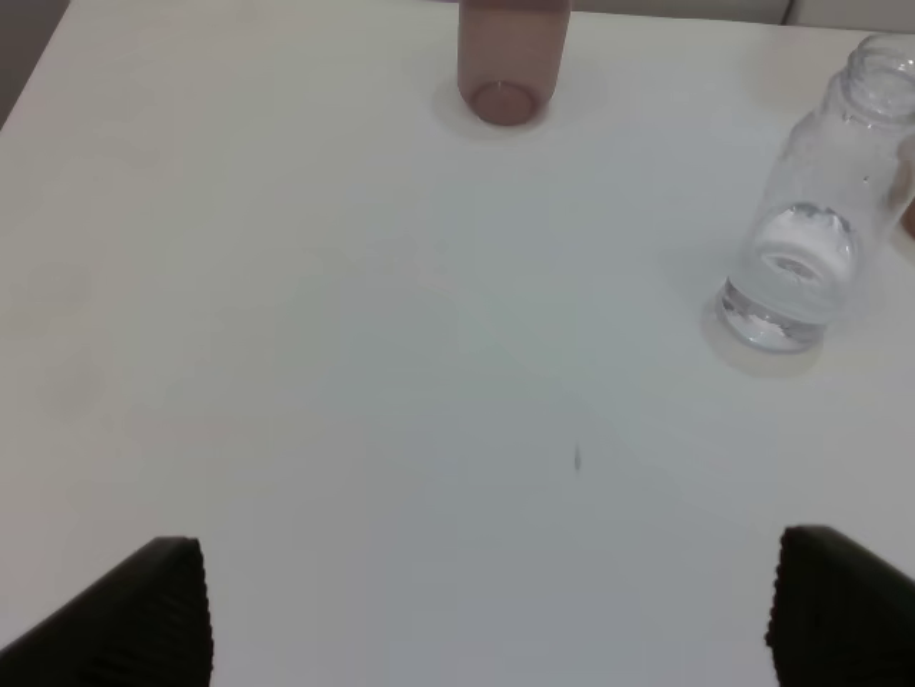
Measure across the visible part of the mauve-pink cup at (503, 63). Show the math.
Physical span ~ 6.3 cm
Opposite edges: (458, 63), (559, 63)
Span in pixels = 559 - 458 = 101 px
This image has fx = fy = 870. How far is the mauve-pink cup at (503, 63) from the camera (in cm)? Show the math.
Distance = focal length * physical span / span in pixels = 870 * 6.3 / 101 = 54.3 cm
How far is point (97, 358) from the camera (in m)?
0.427
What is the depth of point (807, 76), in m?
0.613
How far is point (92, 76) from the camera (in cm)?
57.1
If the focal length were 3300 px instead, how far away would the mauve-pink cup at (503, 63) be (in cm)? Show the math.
Distance = focal length * physical span / span in pixels = 3300 * 6.3 / 101 = 205.8 cm
